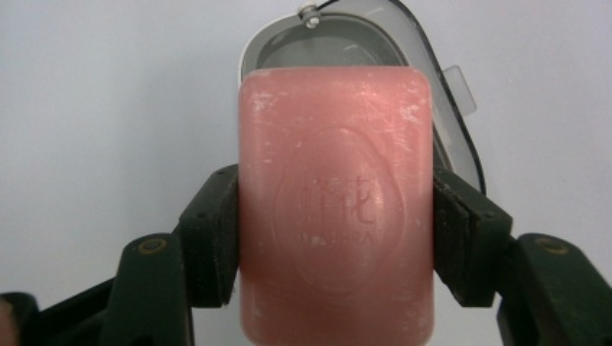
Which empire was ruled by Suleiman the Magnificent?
Suleiman the Magnificent ruled the Ottoman Empire.

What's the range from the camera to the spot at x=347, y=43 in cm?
Approx. 16.6 centimeters.

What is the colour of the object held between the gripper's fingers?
The object held by the gripper is pink.

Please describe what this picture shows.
A dark gripper holds a bar of soap with embossed characters above an open grey container with a transparent lid, against a plain pale background.

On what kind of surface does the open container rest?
A plain, pale surface

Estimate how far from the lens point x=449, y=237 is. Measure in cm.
Approx. 8.1 centimeters.

